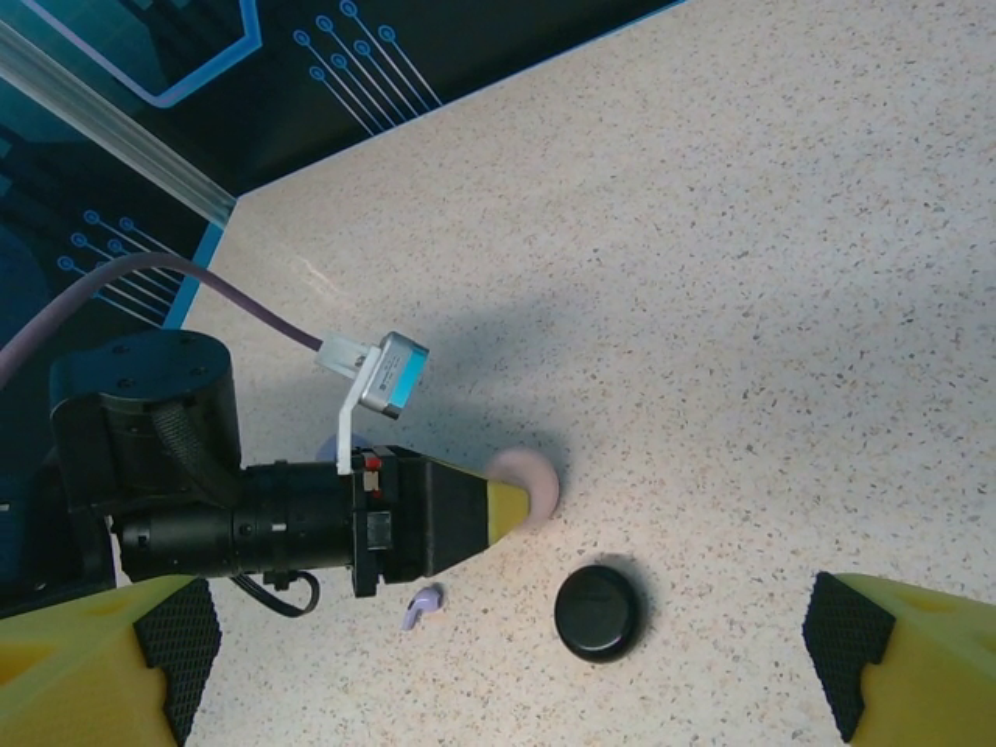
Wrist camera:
<question>Distance, the lilac earbud at (422, 601) to the black round case at (599, 612) in m?</question>
<answer>approximately 0.125 meters</answer>
<question>Estimate the distance between the camera and the lilac earbud. Report lengths in m.</question>
<answer>approximately 0.383 meters</answer>
<question>Measure the width of the black round case from the image. Report lengths in m.</question>
<answer>approximately 0.046 meters</answer>
